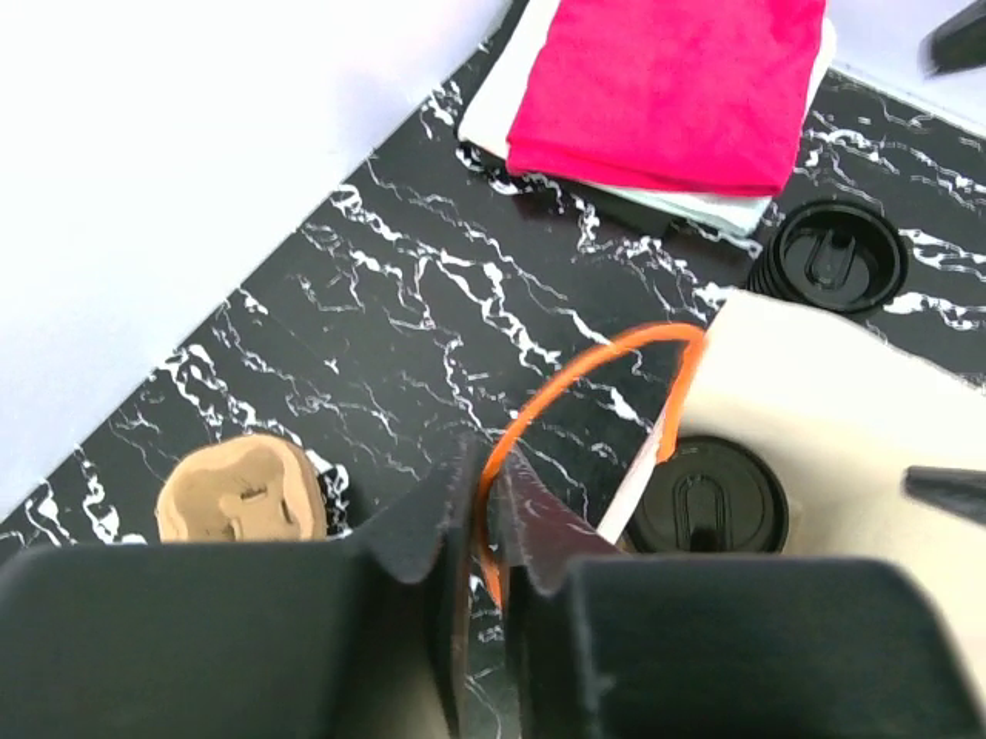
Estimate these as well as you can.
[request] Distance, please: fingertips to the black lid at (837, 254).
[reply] ~38.8 cm
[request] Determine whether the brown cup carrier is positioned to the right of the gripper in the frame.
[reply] No
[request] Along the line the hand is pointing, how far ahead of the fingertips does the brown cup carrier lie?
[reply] ~14.4 cm
